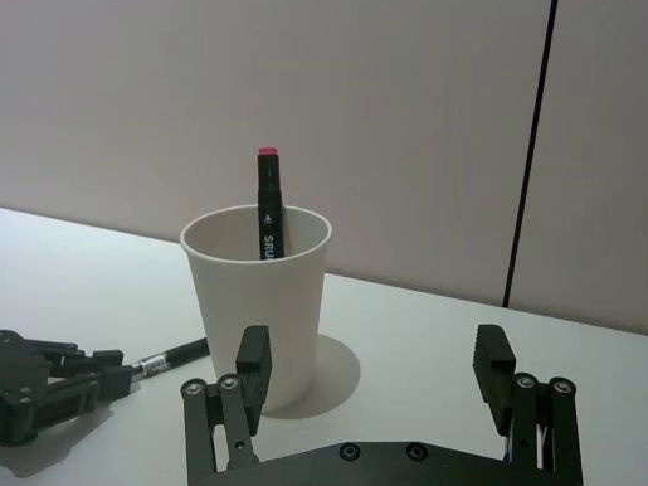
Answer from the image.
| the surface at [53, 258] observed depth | 51.2 cm |
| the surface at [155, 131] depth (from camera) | 50.6 cm |
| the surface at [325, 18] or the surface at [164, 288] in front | the surface at [325, 18] |
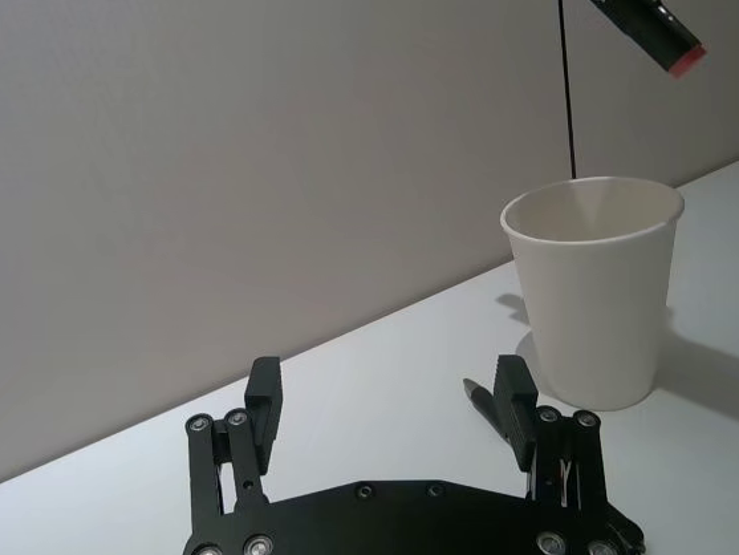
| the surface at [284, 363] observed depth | 41.7 cm |
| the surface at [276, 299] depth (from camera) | 40.3 cm |
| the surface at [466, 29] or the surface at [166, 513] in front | the surface at [166, 513] |
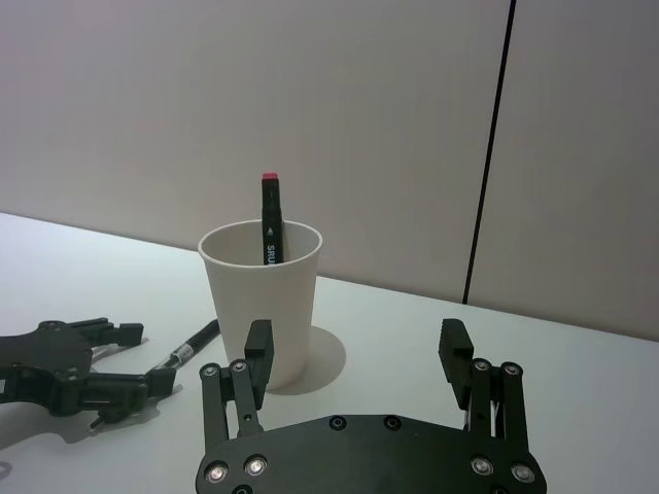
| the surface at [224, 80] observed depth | 43.6 cm |
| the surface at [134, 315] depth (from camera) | 40.1 cm |
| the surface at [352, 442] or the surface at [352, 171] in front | the surface at [352, 442] |
